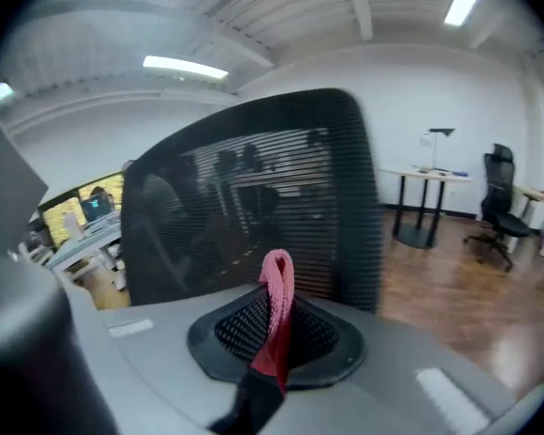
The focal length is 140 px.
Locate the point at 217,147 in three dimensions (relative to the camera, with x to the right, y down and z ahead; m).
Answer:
(-0.069, -0.088, 0.162)

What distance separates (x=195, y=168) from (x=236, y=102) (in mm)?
3522

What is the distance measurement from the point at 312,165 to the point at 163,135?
11.361 ft

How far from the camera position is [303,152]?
117 mm

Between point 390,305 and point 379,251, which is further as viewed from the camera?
point 390,305

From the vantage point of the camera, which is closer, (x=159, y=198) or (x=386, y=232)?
(x=159, y=198)

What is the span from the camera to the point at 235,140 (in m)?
0.15

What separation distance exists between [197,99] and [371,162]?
336.4 centimetres

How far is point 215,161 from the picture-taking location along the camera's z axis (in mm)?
165

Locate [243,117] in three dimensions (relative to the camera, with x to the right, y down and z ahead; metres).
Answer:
(-0.034, -0.114, 0.142)

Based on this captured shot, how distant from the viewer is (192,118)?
2.58m

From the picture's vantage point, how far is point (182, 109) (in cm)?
234.7

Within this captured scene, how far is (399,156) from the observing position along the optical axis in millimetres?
1417

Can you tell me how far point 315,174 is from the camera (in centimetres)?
11.5

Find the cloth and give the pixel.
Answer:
(278, 292)

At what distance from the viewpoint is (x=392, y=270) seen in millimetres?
871

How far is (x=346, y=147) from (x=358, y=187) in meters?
0.03

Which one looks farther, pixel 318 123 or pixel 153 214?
pixel 153 214
